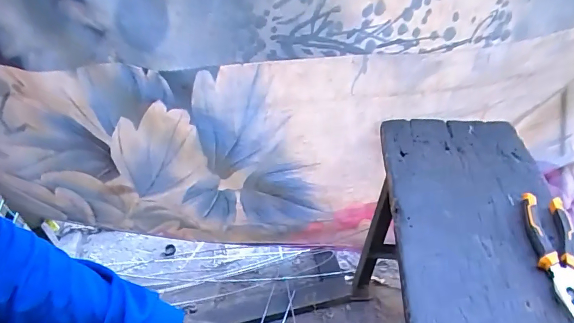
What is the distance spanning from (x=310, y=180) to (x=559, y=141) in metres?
0.567

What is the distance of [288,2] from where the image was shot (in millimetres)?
615

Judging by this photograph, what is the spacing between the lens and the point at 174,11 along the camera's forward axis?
23.72 inches

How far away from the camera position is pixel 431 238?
0.564 meters

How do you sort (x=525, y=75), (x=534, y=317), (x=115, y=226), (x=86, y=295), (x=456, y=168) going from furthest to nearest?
(x=115, y=226) → (x=525, y=75) → (x=456, y=168) → (x=534, y=317) → (x=86, y=295)

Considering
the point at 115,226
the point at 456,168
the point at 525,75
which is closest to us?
the point at 456,168

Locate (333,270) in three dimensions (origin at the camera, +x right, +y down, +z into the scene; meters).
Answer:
(0.111, 0.262, 0.947)

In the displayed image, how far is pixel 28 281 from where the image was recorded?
0.351 meters

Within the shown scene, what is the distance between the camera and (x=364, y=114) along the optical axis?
30.64 inches

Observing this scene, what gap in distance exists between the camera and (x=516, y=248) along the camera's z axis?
542mm

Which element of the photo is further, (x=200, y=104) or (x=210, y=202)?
(x=210, y=202)

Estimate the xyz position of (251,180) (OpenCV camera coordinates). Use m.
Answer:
(-0.076, 0.041, 0.850)

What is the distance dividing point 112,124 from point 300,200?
42.7 cm

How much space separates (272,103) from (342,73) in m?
0.138

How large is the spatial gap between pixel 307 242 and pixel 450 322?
0.557 metres

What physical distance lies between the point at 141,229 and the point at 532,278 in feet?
2.480

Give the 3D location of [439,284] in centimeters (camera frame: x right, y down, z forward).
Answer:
(19.7, 15.9, 50.9)

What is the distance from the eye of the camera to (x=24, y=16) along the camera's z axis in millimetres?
586

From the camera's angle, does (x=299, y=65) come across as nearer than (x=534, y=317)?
No

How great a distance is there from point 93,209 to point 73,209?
0.139 feet

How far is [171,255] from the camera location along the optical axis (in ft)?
3.410

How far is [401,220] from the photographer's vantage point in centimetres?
59.1

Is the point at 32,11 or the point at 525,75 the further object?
the point at 525,75
